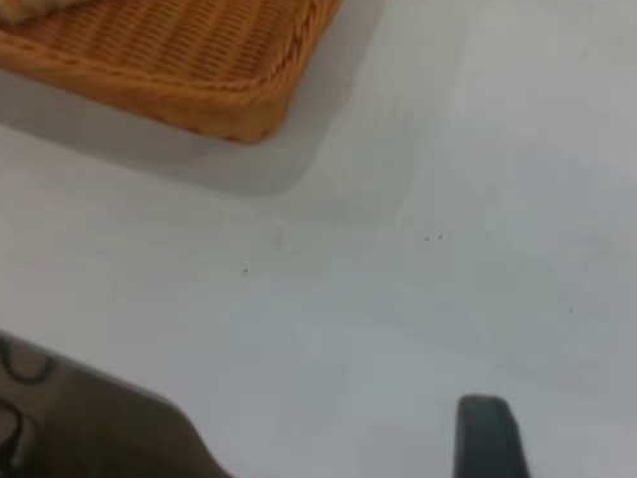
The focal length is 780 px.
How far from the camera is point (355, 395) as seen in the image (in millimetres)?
423

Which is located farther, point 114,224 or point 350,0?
point 350,0

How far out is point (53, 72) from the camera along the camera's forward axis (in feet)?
1.40

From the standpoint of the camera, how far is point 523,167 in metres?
0.49

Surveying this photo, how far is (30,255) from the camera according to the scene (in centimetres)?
46.5

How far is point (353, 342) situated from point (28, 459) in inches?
39.12

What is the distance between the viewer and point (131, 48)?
0.52 metres

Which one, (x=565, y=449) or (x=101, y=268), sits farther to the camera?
(x=101, y=268)

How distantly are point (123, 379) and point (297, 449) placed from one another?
0.338 ft

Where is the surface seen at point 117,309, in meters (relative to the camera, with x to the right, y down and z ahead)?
(-0.114, 0.040, 0.448)

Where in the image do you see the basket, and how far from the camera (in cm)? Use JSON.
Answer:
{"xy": [226, 65], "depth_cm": 50.9}

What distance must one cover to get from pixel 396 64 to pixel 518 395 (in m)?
0.24

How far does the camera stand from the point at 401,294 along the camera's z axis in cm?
45.0

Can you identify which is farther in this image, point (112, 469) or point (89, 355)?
point (112, 469)

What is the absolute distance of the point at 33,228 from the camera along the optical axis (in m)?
0.47

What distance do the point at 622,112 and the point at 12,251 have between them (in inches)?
15.37

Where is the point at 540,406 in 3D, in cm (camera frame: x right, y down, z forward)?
(12.0, 9.1, 41.9)

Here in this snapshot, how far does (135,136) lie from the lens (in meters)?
0.50
